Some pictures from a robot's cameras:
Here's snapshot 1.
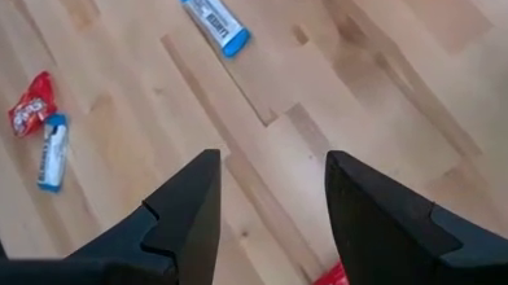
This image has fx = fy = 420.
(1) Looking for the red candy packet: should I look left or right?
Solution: Left
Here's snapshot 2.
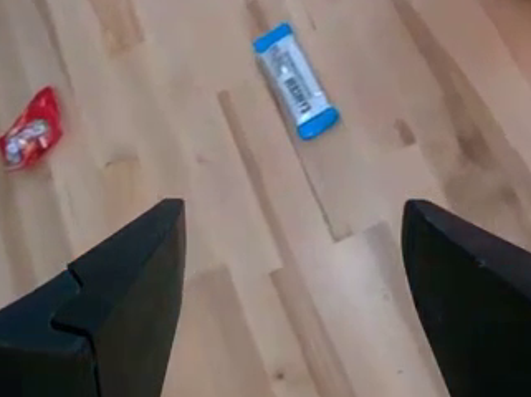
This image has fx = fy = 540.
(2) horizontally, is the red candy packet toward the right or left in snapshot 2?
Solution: Left
